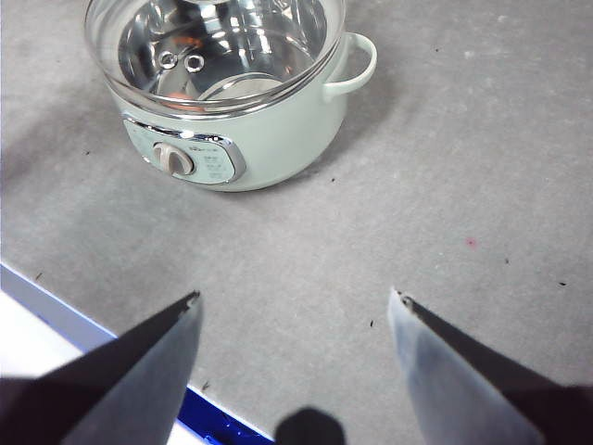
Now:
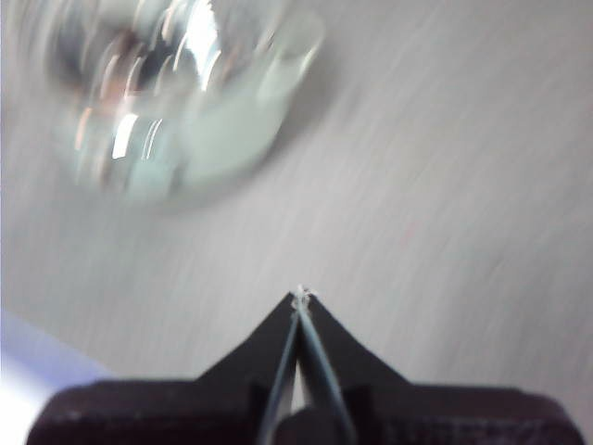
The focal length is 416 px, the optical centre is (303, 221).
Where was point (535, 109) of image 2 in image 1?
out of view
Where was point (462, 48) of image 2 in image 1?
[532, 56]
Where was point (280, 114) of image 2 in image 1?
[337, 120]
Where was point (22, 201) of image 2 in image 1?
[82, 194]
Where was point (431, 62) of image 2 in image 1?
[497, 69]
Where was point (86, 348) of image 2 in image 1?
hidden
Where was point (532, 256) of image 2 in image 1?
out of view
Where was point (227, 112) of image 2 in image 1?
[286, 118]
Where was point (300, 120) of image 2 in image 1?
[356, 125]
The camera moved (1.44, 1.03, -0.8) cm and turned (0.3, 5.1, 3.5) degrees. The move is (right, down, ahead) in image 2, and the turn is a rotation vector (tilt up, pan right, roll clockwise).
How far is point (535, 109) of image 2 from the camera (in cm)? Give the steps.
Same point in image 1: out of view, so can't triangulate
Estimated depth: about 52.0 cm
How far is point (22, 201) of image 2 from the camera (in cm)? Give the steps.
Same point in image 1: (82, 194)
Lens distortion: small
With the camera's turn undone = (82, 194) rotated by (-0.3, -5.1, -3.5) degrees = (31, 210)
Disparity in x = 31 - 22 = 9 px, too small to triangulate
Estimated depth: about 46.3 cm
